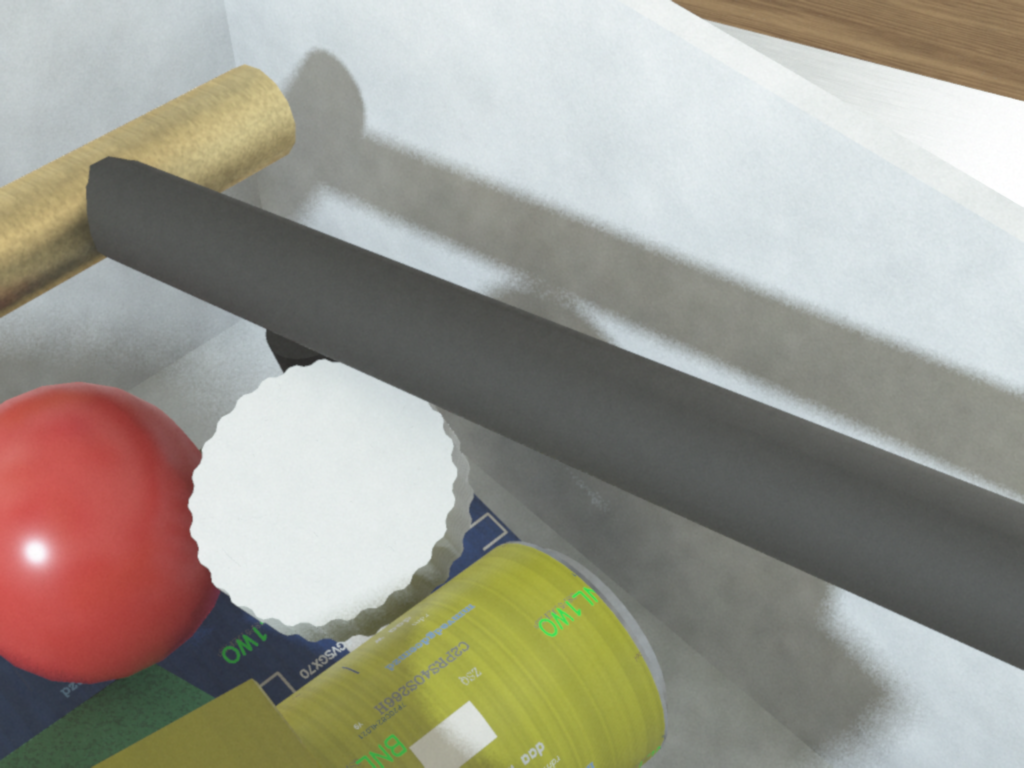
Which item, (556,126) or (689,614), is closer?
(556,126)

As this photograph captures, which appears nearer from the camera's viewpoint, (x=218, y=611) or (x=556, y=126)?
(x=556, y=126)

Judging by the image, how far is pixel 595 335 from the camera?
43.0cm

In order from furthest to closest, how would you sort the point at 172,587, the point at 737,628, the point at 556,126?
the point at 737,628 → the point at 556,126 → the point at 172,587

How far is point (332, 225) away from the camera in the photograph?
0.520 meters

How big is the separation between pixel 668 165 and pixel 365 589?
0.393 feet

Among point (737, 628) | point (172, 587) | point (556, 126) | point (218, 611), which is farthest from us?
point (737, 628)

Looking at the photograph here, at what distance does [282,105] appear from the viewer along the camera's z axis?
415 millimetres

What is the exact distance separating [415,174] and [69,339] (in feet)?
0.476

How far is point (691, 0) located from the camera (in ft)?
5.730

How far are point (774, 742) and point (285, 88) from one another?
24.8 cm

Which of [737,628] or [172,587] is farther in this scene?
[737,628]

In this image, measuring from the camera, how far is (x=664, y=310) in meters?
0.398

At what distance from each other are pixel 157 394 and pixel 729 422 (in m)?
0.327

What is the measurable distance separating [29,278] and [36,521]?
0.067 meters

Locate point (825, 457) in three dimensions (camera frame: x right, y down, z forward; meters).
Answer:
(0.053, 0.012, 0.267)

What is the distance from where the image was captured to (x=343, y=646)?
1.353ft

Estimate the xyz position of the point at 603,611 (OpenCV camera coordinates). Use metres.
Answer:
(0.018, 0.044, 0.303)

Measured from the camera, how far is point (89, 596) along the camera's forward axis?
336 mm

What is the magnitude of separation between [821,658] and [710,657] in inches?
2.22

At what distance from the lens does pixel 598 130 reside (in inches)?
14.85

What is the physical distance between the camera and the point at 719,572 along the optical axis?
44.9cm

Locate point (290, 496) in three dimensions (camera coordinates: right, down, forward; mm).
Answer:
(-47, 24, 338)
